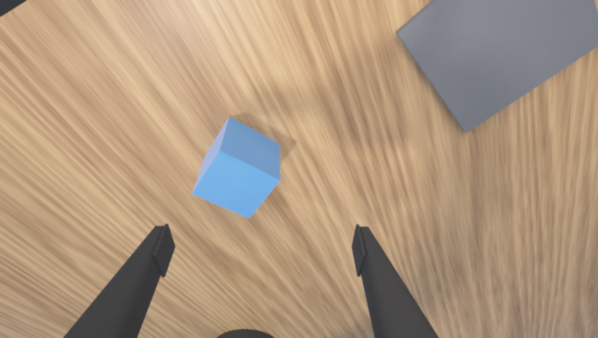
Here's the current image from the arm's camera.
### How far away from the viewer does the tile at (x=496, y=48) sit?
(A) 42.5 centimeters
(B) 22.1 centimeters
(B) 22.1 centimeters

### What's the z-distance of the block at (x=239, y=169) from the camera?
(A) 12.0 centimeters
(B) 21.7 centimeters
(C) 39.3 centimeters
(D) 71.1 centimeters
(B) 21.7 centimeters

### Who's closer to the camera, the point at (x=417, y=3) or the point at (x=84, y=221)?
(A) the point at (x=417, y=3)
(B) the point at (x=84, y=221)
(A) the point at (x=417, y=3)

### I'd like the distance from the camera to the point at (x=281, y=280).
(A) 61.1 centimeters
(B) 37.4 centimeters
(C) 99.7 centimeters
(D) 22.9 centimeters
(B) 37.4 centimeters

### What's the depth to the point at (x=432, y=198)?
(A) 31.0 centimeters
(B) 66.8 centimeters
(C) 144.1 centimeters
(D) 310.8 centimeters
(A) 31.0 centimeters

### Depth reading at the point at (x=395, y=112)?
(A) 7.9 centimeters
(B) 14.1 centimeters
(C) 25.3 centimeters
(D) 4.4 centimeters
(C) 25.3 centimeters

